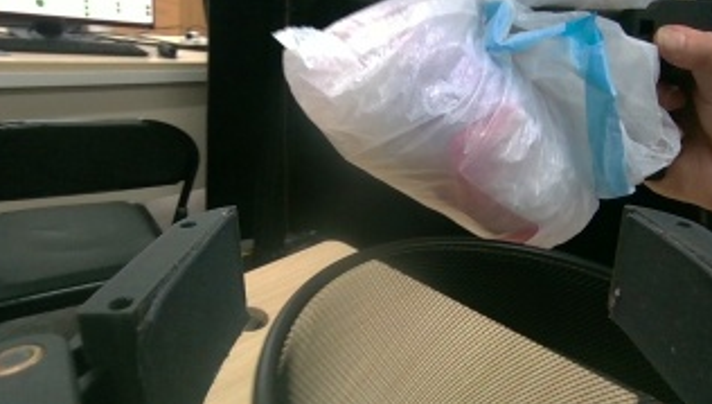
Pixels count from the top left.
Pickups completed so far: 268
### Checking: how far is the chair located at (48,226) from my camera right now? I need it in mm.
Depth: 1192 mm.

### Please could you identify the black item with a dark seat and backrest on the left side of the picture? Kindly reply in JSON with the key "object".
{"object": "chair"}

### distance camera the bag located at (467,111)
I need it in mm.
It's roughly 219 mm from the lens.

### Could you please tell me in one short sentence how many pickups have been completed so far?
So far, 268 pickups have been completed.

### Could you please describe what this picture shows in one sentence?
A hand holds up a filled, translucent white plastic bag with a blue strip near a round black mesh container, with dark gripper jaws in the foreground and a black chair and a desk in the background.

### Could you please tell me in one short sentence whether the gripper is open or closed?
The gripper is open.

